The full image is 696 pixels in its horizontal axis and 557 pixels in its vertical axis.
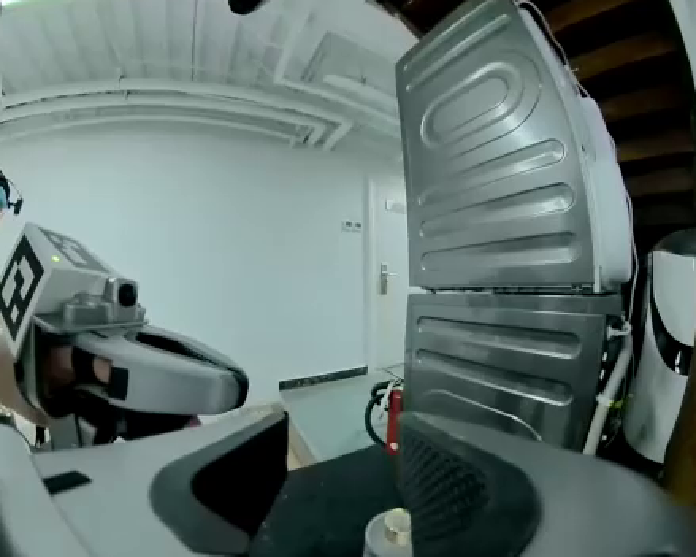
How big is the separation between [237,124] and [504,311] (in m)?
2.07

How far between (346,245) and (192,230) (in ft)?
4.20

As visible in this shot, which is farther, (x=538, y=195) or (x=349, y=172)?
(x=349, y=172)

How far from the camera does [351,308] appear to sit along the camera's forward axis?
2191 millimetres

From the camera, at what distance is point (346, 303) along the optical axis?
2.17m

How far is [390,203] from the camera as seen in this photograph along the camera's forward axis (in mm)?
2473

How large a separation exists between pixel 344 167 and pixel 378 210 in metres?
0.53

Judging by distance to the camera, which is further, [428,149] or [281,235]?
[281,235]

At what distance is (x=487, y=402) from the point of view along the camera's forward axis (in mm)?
461

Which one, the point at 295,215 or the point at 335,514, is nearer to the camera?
the point at 335,514

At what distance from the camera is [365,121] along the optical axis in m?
1.93

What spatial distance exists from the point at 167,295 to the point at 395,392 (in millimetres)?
1613

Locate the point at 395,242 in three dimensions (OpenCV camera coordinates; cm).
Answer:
(49.4, -38.3, 248.3)

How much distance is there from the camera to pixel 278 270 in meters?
1.88

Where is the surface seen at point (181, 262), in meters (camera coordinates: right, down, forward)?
(-1.188, -0.130, 1.523)

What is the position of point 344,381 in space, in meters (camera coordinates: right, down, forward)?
(-0.027, 0.943, 2.083)

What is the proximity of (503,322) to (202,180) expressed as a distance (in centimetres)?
201.6

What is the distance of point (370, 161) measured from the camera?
7.801 ft

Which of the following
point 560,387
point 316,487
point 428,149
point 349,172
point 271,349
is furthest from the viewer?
point 349,172

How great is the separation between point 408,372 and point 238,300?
1.45m

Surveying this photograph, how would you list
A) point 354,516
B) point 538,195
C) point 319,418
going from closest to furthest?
1. point 354,516
2. point 538,195
3. point 319,418

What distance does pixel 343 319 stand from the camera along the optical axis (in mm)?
2144

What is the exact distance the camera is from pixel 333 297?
6.920ft
